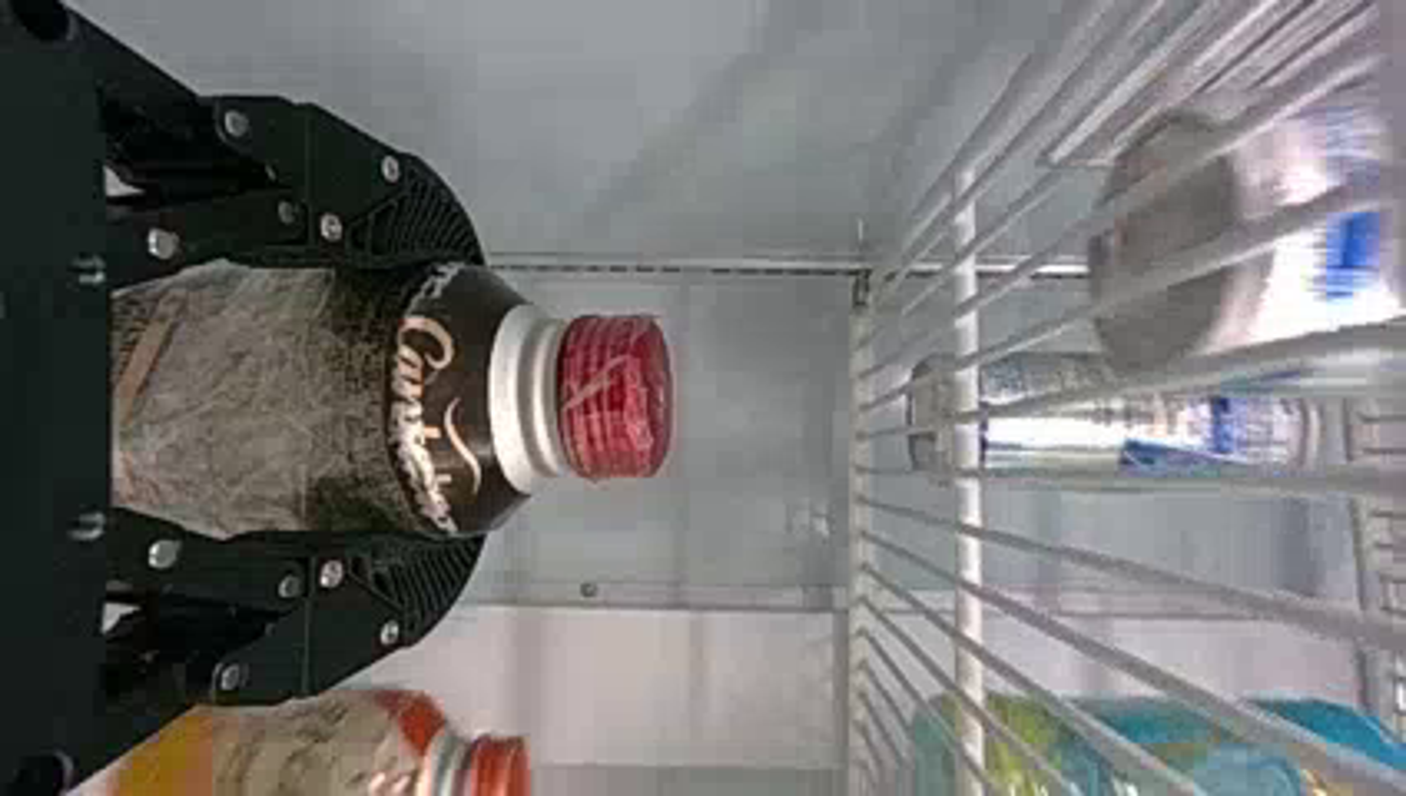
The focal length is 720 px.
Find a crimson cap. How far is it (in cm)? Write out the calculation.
Pixel: (615, 399)
Edges: (615, 316), (615, 475)
Size in the image = 475 - 316 = 159 px
Real size ≈ 3.4 cm
Distance from the camera = focal length · real size / size in the image = 720 · 3.4 / 159 = 15.4 cm
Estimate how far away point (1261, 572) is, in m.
0.41
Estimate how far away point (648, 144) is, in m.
0.26
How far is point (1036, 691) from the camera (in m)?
0.17
